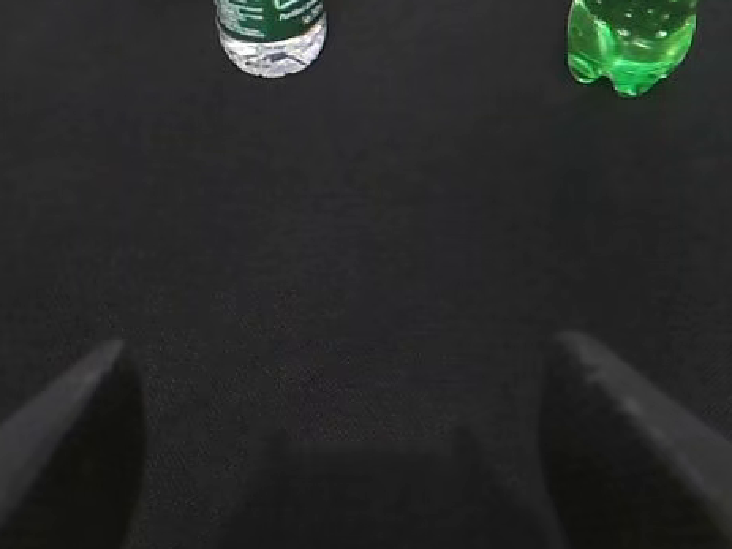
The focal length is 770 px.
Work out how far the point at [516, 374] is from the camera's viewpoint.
29.7 cm
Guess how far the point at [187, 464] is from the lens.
28.0 cm
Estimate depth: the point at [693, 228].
33.2 cm
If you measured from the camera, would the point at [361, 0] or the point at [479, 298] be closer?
the point at [479, 298]
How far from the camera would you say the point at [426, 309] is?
31.4 cm
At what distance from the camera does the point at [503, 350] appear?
30.2 cm
